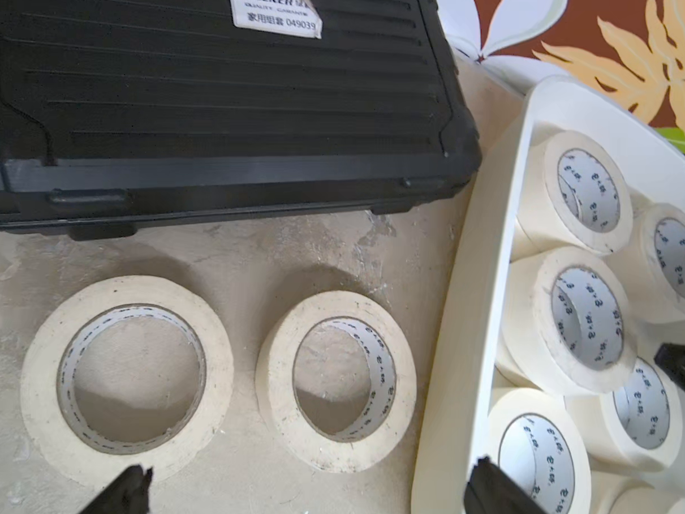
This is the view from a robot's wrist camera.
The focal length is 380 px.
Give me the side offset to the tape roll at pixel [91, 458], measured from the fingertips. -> left 12.1 cm
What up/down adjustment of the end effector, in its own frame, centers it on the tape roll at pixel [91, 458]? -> down 8.9 cm
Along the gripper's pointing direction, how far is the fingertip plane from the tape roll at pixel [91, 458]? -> 7.9 cm
